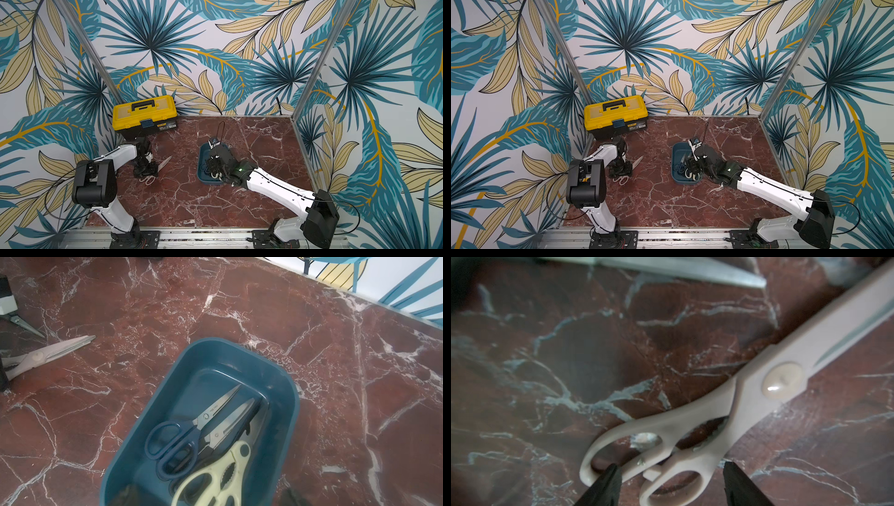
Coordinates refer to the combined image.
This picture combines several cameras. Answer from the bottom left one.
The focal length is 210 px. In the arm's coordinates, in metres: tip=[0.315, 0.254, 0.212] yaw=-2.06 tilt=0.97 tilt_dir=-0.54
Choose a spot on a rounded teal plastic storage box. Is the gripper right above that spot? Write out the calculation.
Rounded teal plastic storage box: at (231, 348)
Where the gripper would land: (199, 500)
Offset right in the picture ≈ 0.039 m
Offset up in the picture ≈ 0.177 m
Picture right, in the arm's axes = (cos(yaw), sin(yaw)) = (cos(-2.06), sin(-2.06)) = (-0.470, -0.883)
Picture up, in the arm's axes = (-sin(yaw), cos(yaw)) = (0.883, -0.470)
Move = offset right × picture right + offset up × picture up = 0.039 × (-0.470, -0.883) + 0.177 × (0.883, -0.470) = (0.138, -0.118) m
New position = tip + move = (0.315, 0.254) + (0.138, -0.118) = (0.453, 0.136) m
Distance to move = √(0.138² + (-0.118)²) = 0.182 m
Lined up (within 0.02 m)? 0.182 ≥ 0.02, so no
